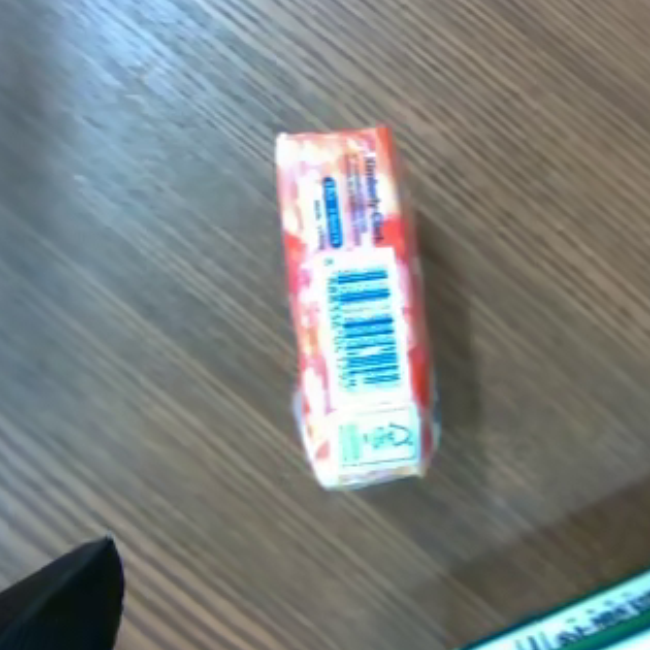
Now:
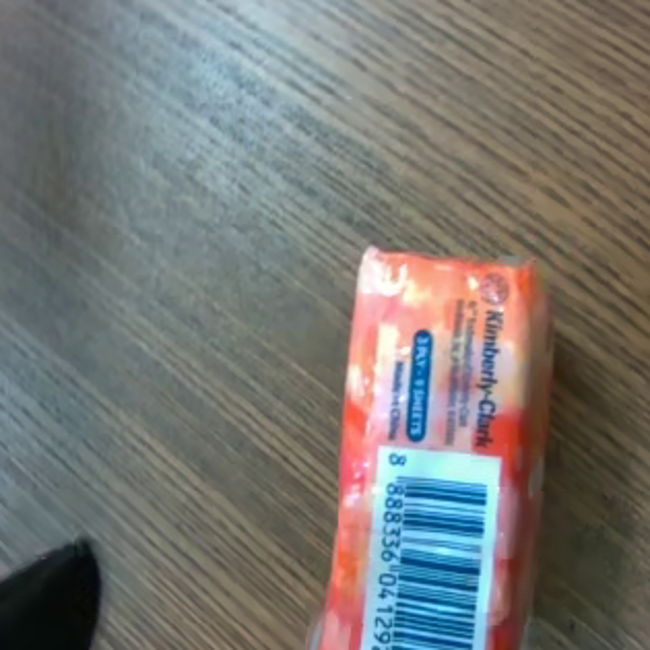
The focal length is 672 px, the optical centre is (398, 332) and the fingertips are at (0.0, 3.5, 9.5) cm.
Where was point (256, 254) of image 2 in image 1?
[194, 146]
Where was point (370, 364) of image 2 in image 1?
[297, 207]
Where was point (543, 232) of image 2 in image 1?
[412, 141]
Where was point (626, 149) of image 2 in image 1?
[472, 85]
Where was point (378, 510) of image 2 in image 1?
[323, 296]
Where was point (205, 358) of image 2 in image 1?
[149, 224]
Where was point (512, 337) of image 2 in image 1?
[383, 171]
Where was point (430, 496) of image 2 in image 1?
[352, 280]
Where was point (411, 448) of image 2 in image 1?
[335, 252]
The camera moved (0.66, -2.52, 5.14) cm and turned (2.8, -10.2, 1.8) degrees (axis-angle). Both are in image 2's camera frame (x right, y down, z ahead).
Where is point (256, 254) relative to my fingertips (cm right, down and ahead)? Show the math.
Match in image 1: (194, 146)
Lens distortion: small
Corrected for the turn = (194, 146) rotated by (-2.8, 10.2, -1.8) degrees = (316, 191)
Disparity in y = 191 − 254 = -63 px
Pixels from centre = 191 − 332 = -141 px
Depth = (focal length × move down − pixels from centre × move ahead) / disparity = (672 × (-2.52) − (-141) × 5.14) / (-63) = (-1693.44 − (-724.74)) / (-63) = -968.7 / (-63) = 15.4 cm
Right of the camera = (x − centre x) × depth / focal length = (256 − 398) × 15.4 / 672 = -3.3 cm
Down from the camera = (y − centre y) × depth / focal length = (254 − 332) × 15.4 / 672 = -1.8 cm
Offset = (right, down, depth) − fingertips = (-3.3, -1.8, 15.4) − (0.0, 3.5, 9.5) = (-3.3, -5.3, 5.9) cm
Between the fingers? no
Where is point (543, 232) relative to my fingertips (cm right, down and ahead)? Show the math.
Match in image 1: (412, 141)
Lens distortion: small
Corrected for the turn = (412, 141) rotated by (-2.8, 10.2, -1.8) degrees = (527, 171)
Disparity in y = 171 − 232 = -61 px
Pixels from centre = 171 − 332 = -161 px
Depth = (focal length × move down − pixels from centre × move ahead) / disparity = (672 × (-2.52) − (-161) × 5.14) / (-61) = (-1693.44 − (-827.54)) / (-61) = -865.9 / (-61) = 14.2 cm
Right of the camera = (x − centre x) × depth / focal length = (543 − 398) × 14.2 / 672 = 3.1 cm
Down from the camera = (y − centre y) × depth / focal length = (232 − 332) × 14.2 / 672 = -2.1 cm
Offset = (right, down, depth) − fingertips = (3.1, -2.1, 14.2) − (0.0, 3.5, 9.5) = (3.1, -5.6, 4.7) cm
Between the fingers? no
